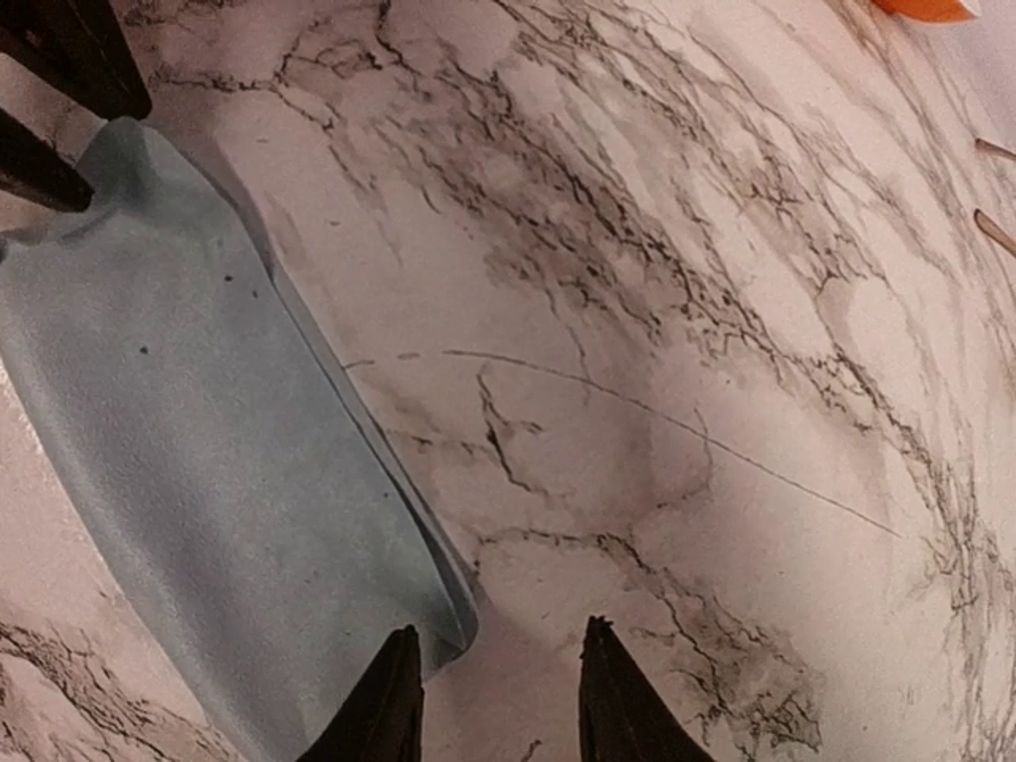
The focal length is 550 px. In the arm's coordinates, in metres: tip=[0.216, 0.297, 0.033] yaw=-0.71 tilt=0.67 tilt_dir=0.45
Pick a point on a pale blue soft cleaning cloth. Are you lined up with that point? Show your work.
Pale blue soft cleaning cloth: pixel (251, 511)
Where the gripper would land, going straight down: (469, 622)
Offset right in the image ≈ -0.047 m
Offset up in the image ≈ 0.027 m
Image right, in the arm's axes = (cos(yaw), sin(yaw)) = (cos(-0.71), sin(-0.71)) = (0.758, -0.652)
Image up, in the arm's axes = (-sin(yaw), cos(yaw)) = (0.652, 0.758)
Move = offset right × image right + offset up × image up = -0.047 × (0.758, -0.652) + 0.027 × (0.652, 0.758) = (-0.018, 0.051) m
Target = tip + move = (0.216, 0.297) + (-0.018, 0.051) = (0.198, 0.348) m
Distance to move = √((-0.018)² + 0.051²) = 0.054 m
Lined up (within 0.02 m)? 0.054 ≥ 0.02, so no
